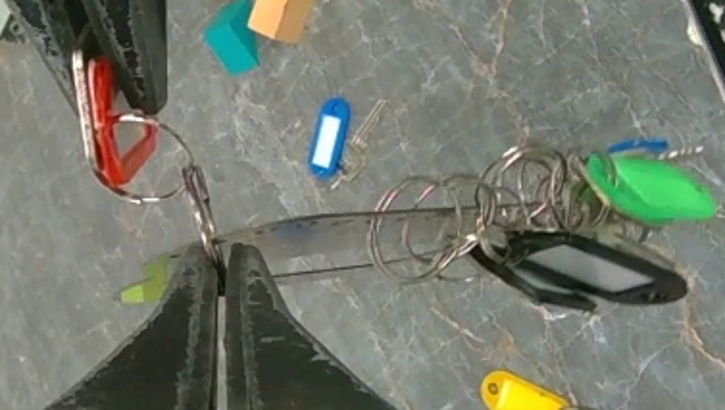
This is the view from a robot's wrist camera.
the spot at pixel column 0, row 133 z distance from camera - 713 millimetres
which nearer the spot at pixel column 414, row 51 or the spot at pixel column 181, row 393 - the spot at pixel column 181, row 393
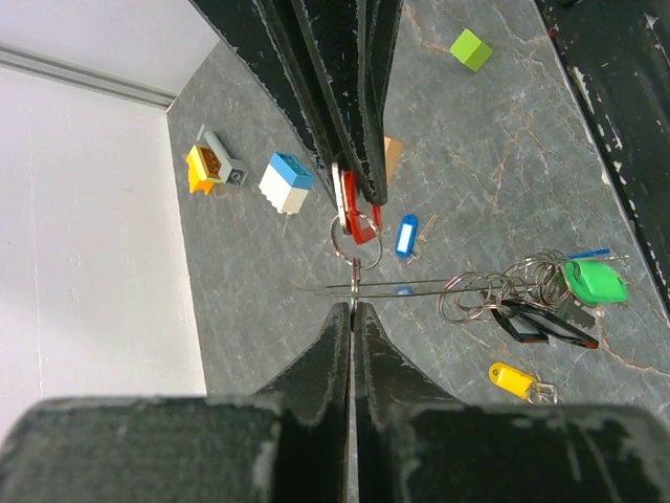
the spot at pixel column 348, row 316 z distance from camera - 128 millimetres
which nearer the spot at pixel column 618, row 140 or the spot at pixel column 487, row 354 - the spot at pixel column 618, row 140
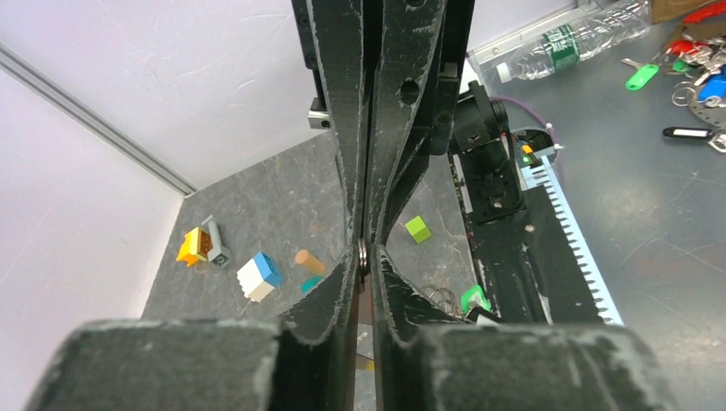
the spot at pixel column 363, row 98 z distance from camera - 145 millimetres
which nearer the spot at pixel column 217, row 186 or the spot at pixel column 603, row 80 - the spot at pixel column 603, row 80
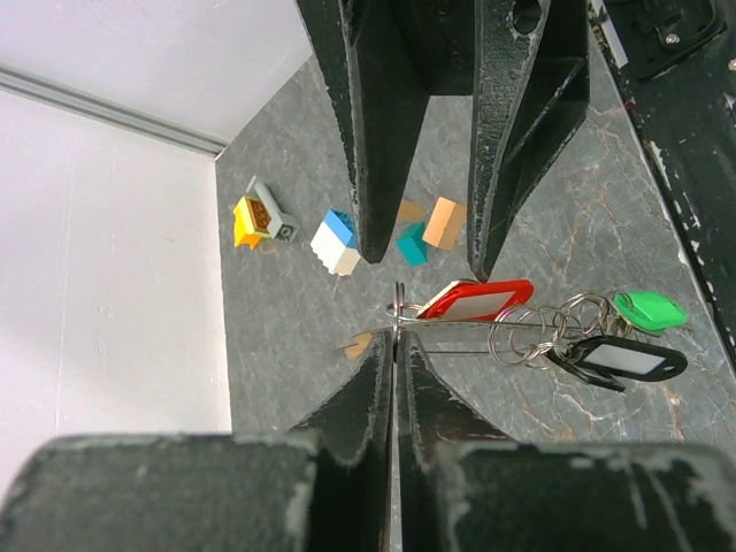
the spot at pixel column 132, row 37 z distance from camera - 768 millimetres
which nearer the spot at pixel column 93, row 253 or the spot at pixel column 514, row 204 - the spot at pixel column 514, row 204
